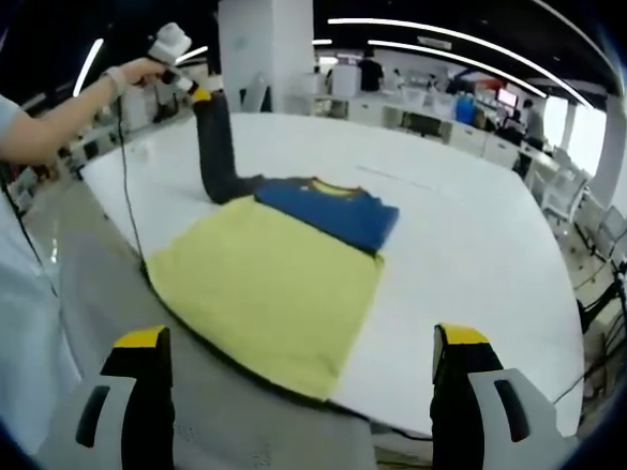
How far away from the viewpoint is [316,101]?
2.831 meters

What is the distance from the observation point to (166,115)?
15.115ft

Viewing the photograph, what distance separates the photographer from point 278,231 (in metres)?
0.411

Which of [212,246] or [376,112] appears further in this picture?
[376,112]

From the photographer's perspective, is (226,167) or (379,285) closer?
(379,285)

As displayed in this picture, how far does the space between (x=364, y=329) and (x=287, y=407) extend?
0.136m

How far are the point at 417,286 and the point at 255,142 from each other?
798 millimetres

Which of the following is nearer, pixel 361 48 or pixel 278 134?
pixel 278 134

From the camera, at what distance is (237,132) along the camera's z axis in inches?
39.63

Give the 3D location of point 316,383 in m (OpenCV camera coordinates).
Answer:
(0.006, 0.162, 0.209)

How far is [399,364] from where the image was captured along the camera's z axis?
0.228 m

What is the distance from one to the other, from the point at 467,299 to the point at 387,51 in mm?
7007

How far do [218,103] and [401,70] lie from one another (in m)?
6.728

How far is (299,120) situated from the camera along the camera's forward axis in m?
1.174

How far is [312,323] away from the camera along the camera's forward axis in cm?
27.3

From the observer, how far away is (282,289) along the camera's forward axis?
31.4 centimetres

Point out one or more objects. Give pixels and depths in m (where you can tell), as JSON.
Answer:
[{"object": "hanging cable", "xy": [129, 205]}, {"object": "dark sleeve", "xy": [217, 149], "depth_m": 0.446}, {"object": "white table", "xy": [465, 252], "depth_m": 0.376}]

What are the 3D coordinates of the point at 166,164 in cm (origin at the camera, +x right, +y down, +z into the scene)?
(-56.8, -27.5, 72.0)
